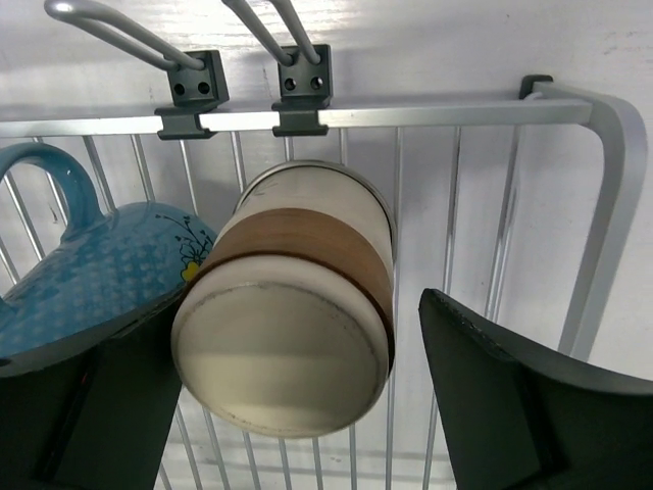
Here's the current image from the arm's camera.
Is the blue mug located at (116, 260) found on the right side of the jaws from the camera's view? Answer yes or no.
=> no
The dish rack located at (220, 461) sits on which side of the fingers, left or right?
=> left
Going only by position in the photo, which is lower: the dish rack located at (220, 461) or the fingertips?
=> the dish rack located at (220, 461)
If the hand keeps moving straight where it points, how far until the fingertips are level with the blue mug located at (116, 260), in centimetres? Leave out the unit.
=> 0.8
